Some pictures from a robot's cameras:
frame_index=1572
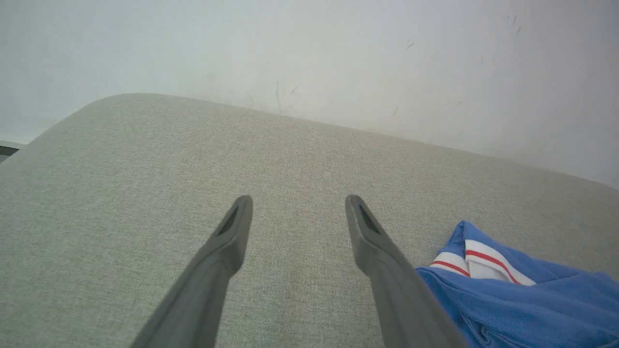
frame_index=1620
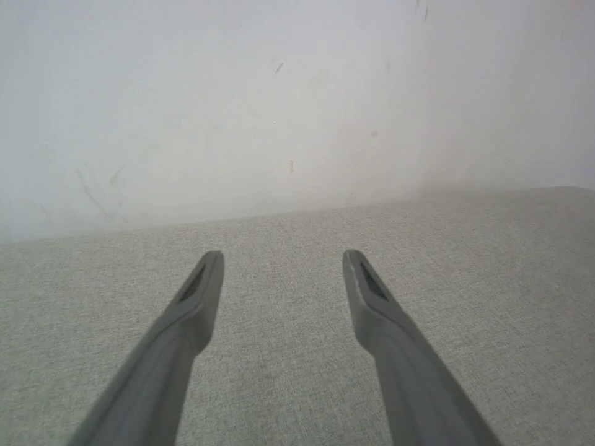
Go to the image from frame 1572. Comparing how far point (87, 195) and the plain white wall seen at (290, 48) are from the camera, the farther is the plain white wall seen at (290, 48).
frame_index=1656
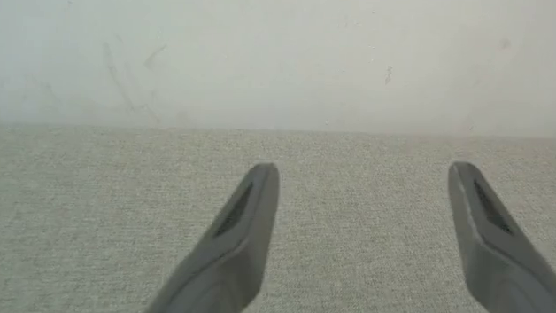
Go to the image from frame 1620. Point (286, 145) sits 42.0 cm from the camera.
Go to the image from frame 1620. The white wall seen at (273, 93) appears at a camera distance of 36.9 cm.
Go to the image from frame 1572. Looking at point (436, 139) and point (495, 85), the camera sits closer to point (495, 85).
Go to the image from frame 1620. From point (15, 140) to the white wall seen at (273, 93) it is 28.9 cm.
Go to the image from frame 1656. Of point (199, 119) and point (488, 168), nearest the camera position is point (488, 168).
